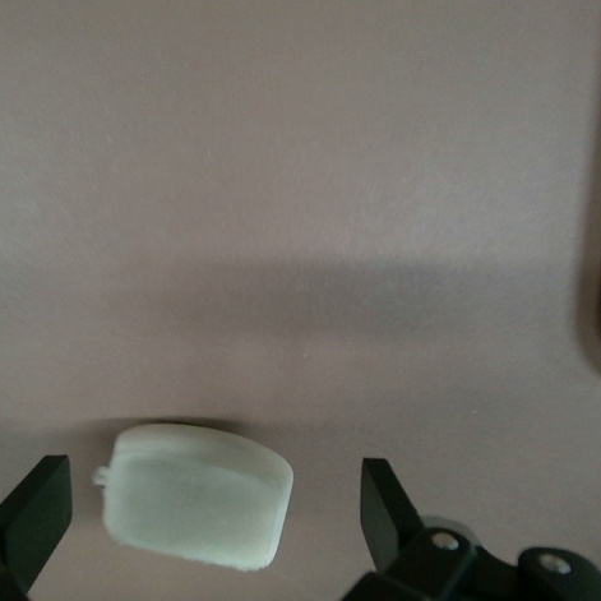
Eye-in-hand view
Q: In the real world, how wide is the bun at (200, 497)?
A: The bun at (200, 497): about 4.7 cm.
